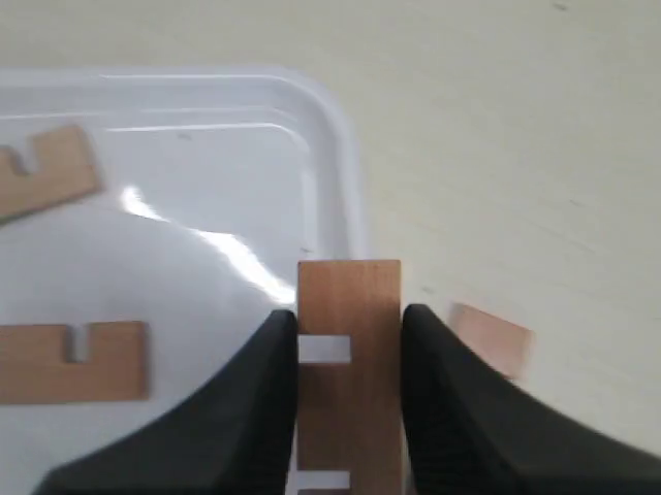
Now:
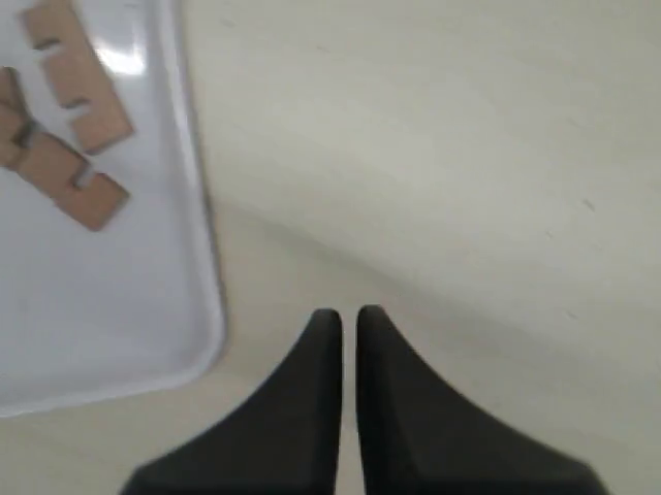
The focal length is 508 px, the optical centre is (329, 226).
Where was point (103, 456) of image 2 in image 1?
out of view
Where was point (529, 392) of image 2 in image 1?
out of view
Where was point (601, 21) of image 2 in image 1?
out of view
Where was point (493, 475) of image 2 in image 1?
on the gripper
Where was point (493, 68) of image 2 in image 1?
out of view
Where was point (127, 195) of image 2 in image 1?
out of view
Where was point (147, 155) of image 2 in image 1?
hidden
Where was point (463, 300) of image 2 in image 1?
out of view
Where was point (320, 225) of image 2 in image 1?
out of view
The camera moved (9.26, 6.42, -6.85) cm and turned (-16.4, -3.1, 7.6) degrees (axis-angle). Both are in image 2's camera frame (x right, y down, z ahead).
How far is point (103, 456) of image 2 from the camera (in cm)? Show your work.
In image 1: out of view, so can't triangulate
Depth by eye ≈ 27.9 cm
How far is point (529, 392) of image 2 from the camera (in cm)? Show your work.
In image 1: out of view, so can't triangulate
Depth by eye ≈ 27.3 cm
